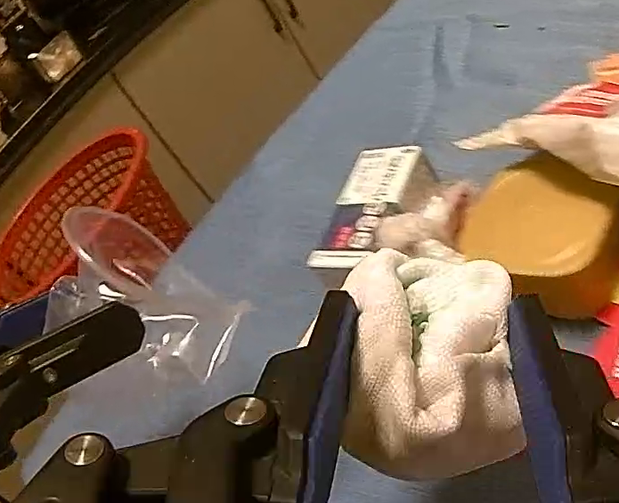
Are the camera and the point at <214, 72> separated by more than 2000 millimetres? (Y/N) N
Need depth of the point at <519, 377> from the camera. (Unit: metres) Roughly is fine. The depth is 0.10 metres.
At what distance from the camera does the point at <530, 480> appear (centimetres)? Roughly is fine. Looks like 18 centimetres.
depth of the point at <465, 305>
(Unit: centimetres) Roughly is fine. Its depth is about 12 centimetres.
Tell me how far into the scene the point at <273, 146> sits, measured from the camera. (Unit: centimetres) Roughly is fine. Approximately 42 centimetres.
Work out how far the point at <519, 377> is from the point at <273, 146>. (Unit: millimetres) I get 345 millimetres.
